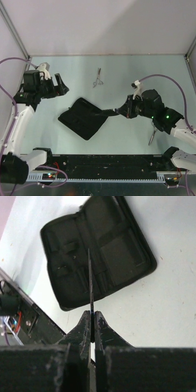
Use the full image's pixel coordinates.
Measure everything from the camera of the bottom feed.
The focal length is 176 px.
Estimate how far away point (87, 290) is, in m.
0.362
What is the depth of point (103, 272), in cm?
36.0
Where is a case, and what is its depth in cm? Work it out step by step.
Position in the image: (107, 241)
Edge pixels: (47, 272), (138, 226)
Span in the image = √((138 - 47)² + (272 - 226)²) = 102 px
Physical span ≈ 21.1 cm
Distance = focal length × physical span / span in the image = 176 × 21.1 / 102 = 36.4 cm
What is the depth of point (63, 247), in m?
0.397
